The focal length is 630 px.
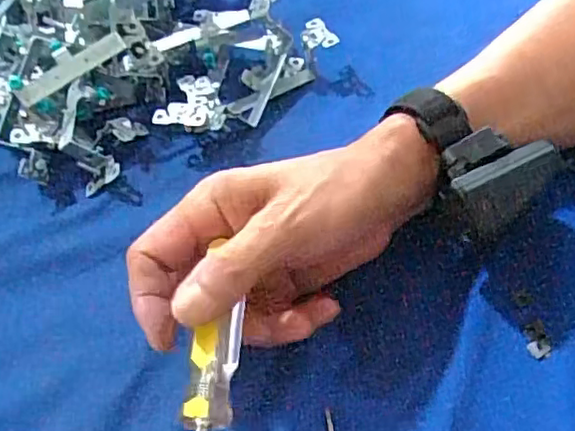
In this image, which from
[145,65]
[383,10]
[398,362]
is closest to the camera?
[398,362]

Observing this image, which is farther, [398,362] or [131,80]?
[131,80]

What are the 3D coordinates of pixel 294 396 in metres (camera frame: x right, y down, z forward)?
(0.005, 0.090, 0.313)

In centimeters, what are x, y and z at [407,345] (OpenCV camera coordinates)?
(6.5, 6.9, 33.0)

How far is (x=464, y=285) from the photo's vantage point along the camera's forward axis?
13.28 inches

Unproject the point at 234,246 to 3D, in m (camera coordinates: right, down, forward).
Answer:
(-0.022, 0.013, 0.272)

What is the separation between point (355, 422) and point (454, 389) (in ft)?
0.190

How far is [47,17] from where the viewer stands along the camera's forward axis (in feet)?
1.377

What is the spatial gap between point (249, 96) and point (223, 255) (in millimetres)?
199

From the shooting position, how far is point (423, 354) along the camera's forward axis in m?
0.330

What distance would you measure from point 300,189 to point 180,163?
153mm

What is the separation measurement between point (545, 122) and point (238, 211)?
0.190 m

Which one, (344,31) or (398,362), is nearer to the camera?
(398,362)

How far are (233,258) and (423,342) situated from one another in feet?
0.408

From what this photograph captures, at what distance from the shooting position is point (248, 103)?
17.39 inches

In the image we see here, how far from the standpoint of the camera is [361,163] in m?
0.308

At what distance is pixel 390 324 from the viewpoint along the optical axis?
33.0 centimetres

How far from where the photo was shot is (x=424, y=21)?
0.612m

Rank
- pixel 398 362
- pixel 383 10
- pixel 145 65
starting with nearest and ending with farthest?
1. pixel 398 362
2. pixel 145 65
3. pixel 383 10

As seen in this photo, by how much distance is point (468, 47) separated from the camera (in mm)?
650

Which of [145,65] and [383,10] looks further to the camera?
[383,10]

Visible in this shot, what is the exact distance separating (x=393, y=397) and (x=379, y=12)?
1.268ft

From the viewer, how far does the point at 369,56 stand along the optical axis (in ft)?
2.038
